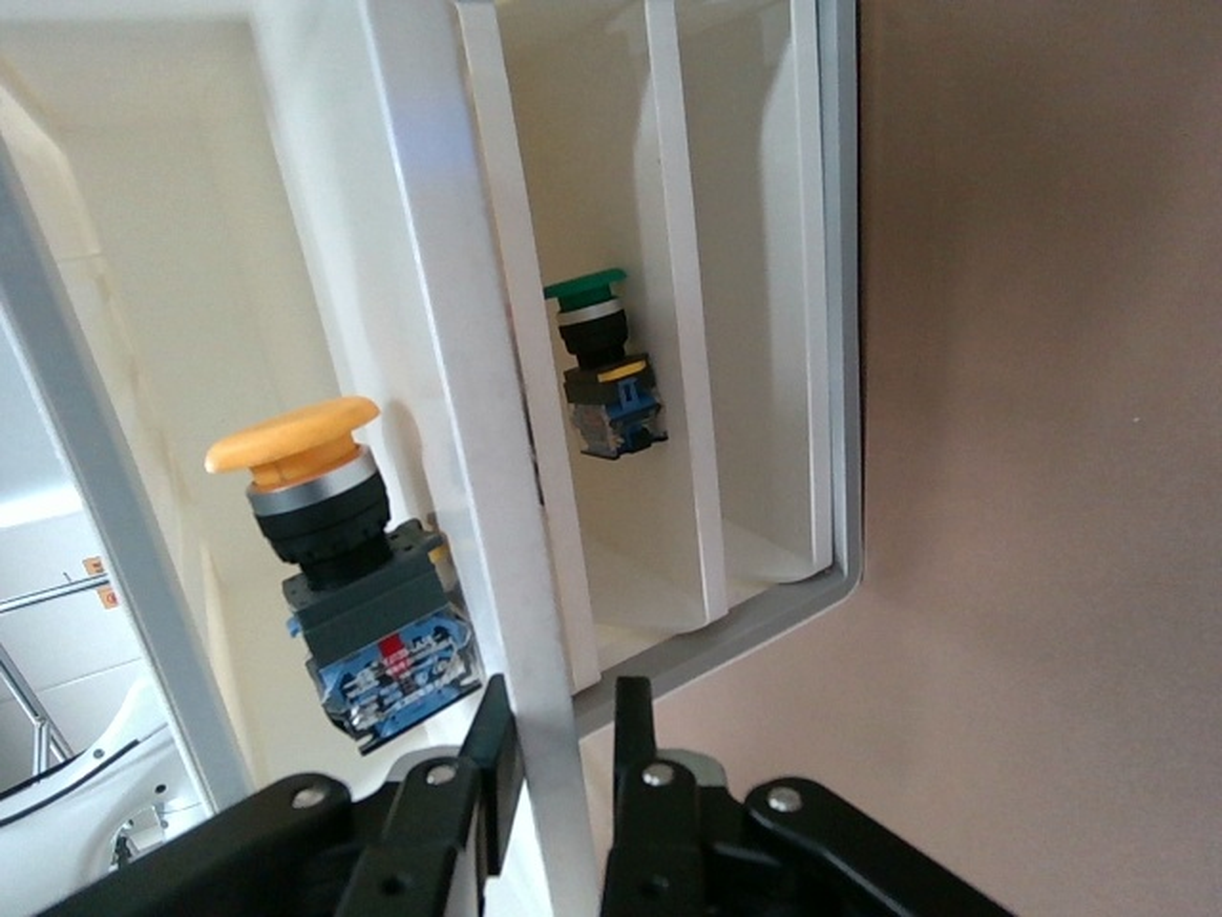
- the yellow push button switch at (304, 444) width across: 18 millimetres
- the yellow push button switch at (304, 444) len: 39 millimetres
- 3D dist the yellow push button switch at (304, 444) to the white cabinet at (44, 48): 177 millimetres
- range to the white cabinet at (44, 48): 241 millimetres
